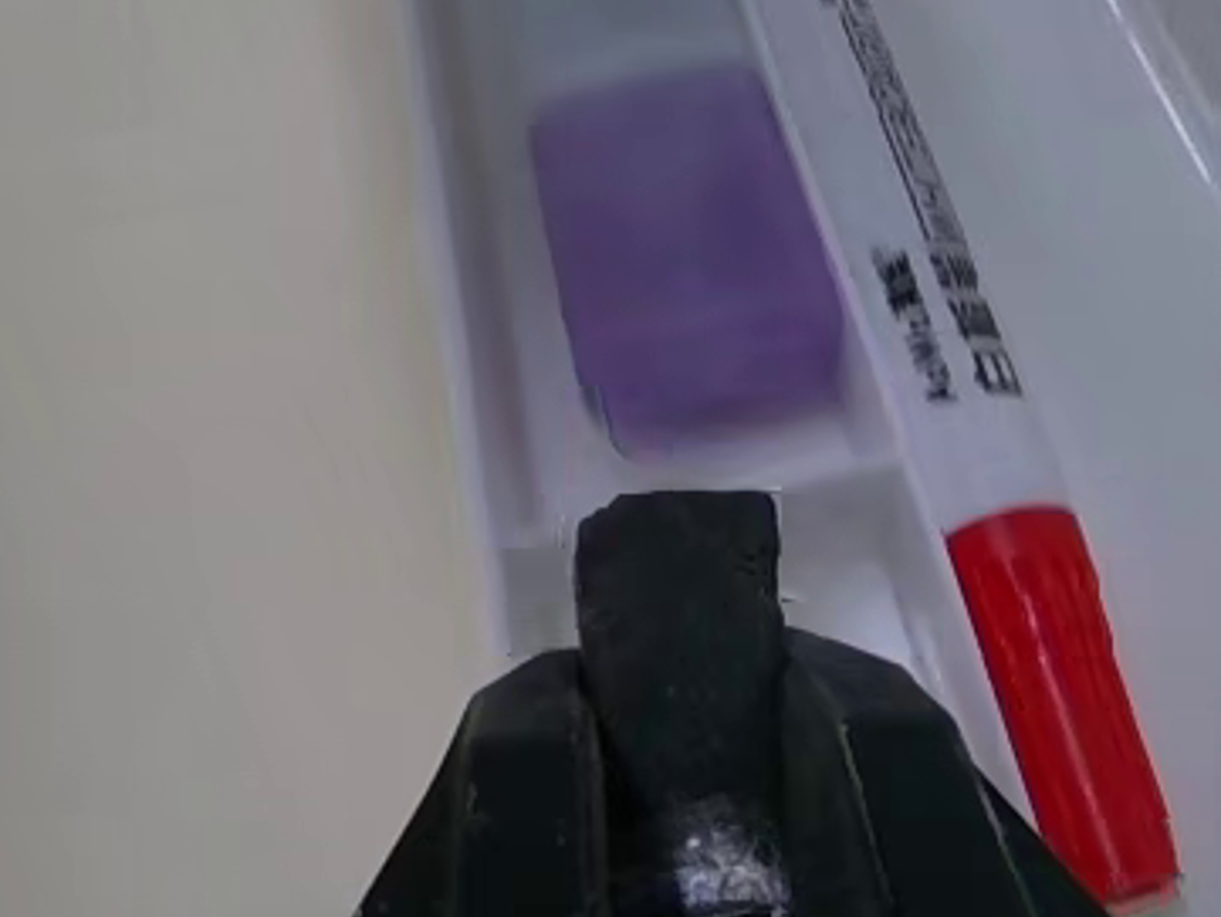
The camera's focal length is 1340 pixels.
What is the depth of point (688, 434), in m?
0.132
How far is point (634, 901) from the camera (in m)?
0.079
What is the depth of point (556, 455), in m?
0.141
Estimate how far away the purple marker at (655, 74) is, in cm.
14.3
